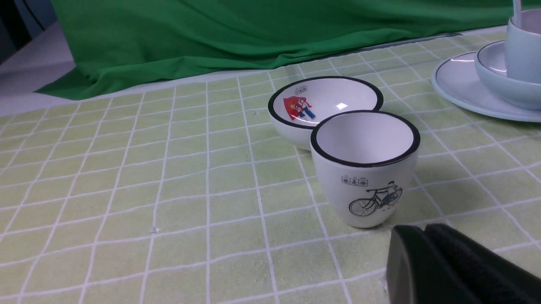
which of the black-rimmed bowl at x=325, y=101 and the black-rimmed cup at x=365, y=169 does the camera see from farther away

black-rimmed bowl

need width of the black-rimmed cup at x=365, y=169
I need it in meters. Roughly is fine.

0.07

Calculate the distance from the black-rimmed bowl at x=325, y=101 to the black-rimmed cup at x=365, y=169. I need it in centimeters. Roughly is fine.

19

